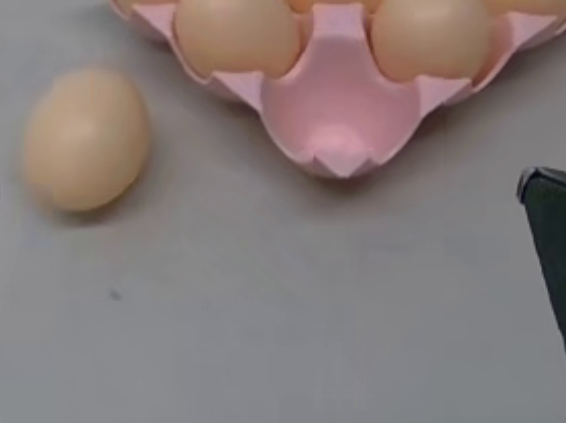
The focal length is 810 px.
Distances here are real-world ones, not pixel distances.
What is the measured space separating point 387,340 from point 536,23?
4.93 inches

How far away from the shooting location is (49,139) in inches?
9.02

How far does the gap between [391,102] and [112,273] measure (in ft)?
0.33

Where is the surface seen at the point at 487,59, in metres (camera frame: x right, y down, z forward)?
(0.067, -0.050, 0.271)

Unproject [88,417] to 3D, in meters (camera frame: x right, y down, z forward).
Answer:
(-0.050, 0.053, 0.204)

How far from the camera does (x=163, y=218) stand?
0.812 ft

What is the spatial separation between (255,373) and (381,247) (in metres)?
0.06

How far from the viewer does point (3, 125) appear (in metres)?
0.27

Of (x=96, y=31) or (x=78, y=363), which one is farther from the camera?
(x=96, y=31)

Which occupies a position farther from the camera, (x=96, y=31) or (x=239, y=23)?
(x=96, y=31)

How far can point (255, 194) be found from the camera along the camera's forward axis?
0.845 feet

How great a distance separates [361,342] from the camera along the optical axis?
0.22 meters

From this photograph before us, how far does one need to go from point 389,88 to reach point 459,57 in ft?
0.08

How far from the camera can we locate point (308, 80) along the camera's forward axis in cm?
26.3

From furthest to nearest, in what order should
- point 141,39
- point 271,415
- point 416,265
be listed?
point 141,39
point 416,265
point 271,415

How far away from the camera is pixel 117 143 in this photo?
0.24 m

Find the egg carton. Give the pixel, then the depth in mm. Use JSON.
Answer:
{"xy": [341, 108], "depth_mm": 258}

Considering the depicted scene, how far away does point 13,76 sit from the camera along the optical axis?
28.4cm
